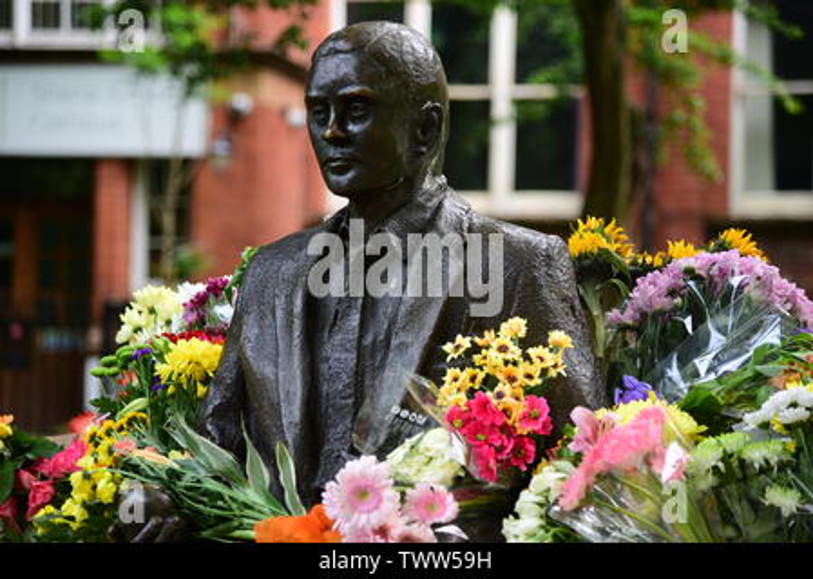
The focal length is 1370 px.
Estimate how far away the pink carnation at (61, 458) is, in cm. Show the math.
Edge pixels: (41, 476), (86, 444)
Real size ≈ 15.0 cm
Apparent size = sqrt((86 - 41)^2 + (476 - 444)^2) = 55 px
Depth = focal length * real size / apparent size = 1370 * 15.0 / 55 = 373.6 cm
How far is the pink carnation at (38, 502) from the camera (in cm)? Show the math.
Edge pixels: (35, 482), (30, 520)
Real size ≈ 10.1 cm
Apparent size = sqrt((35 - 30)^2 + (520 - 482)^2) = 38 px
Depth = focal length * real size / apparent size = 1370 * 10.1 / 38 = 364.1 cm
